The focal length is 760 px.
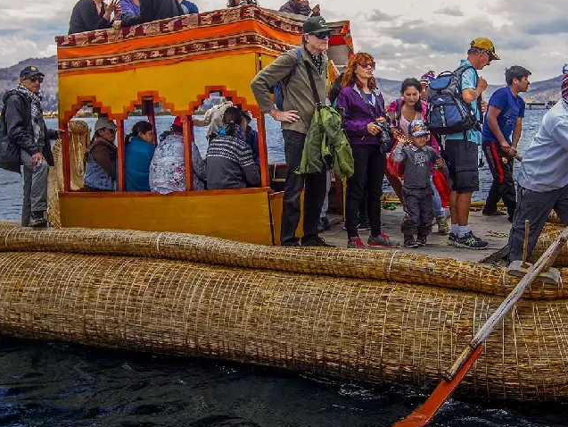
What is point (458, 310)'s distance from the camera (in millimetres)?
5789

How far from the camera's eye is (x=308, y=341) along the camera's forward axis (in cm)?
623

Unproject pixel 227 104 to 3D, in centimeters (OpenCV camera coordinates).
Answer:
(-62, -121, 838)

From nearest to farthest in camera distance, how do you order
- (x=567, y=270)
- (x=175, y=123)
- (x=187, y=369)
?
(x=567, y=270) → (x=187, y=369) → (x=175, y=123)

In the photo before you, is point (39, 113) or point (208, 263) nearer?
point (208, 263)

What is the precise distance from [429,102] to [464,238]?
68.4 inches

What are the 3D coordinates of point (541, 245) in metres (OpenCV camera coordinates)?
(2.62, 0.32, 7.66)

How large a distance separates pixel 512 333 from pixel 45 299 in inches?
174

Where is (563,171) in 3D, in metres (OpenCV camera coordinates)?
(2.32, -0.35, 6.23)

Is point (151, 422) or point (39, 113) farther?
point (39, 113)

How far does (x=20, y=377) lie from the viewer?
7027 mm

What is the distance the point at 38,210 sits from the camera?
898cm

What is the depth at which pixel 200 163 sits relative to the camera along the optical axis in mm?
8552

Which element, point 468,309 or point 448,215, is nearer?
point 468,309

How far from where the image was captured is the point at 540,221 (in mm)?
6460

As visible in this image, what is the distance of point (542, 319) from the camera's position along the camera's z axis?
5.60 metres

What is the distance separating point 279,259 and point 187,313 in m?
0.95

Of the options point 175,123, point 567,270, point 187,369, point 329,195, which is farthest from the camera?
point 329,195

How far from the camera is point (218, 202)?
321 inches

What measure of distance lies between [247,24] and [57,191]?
4.07 m

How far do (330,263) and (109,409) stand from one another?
7.14 feet

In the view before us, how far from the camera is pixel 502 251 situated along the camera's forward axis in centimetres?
762

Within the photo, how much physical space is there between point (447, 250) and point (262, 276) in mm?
2181
